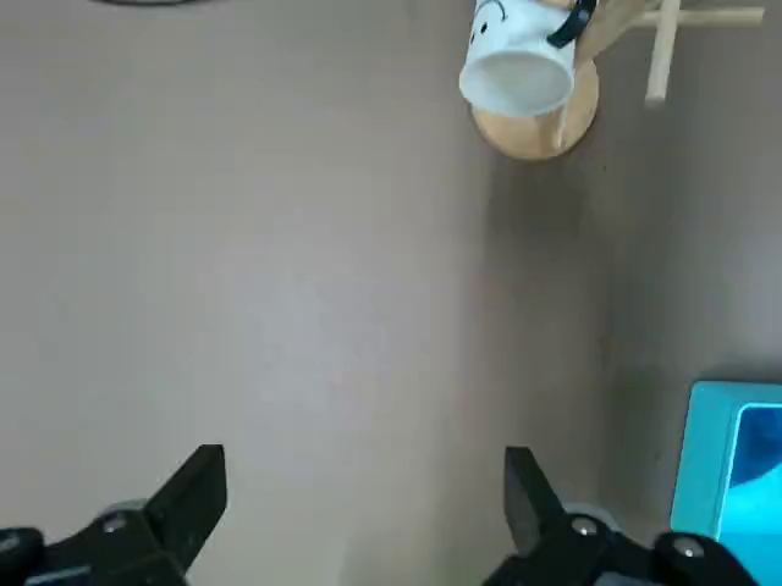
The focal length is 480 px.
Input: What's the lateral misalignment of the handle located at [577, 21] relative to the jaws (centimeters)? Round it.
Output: Maybe 14 cm right.
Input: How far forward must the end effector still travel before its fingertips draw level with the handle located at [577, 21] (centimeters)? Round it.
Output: Looks like 21 cm.
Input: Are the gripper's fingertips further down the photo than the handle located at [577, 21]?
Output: Yes.
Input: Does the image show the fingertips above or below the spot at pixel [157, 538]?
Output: The fingertips appear above the spot at pixel [157, 538] in the image.
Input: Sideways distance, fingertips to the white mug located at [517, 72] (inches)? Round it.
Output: 4 in right.
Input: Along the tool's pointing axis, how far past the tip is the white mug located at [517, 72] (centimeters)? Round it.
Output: The white mug located at [517, 72] is 24 cm ahead.
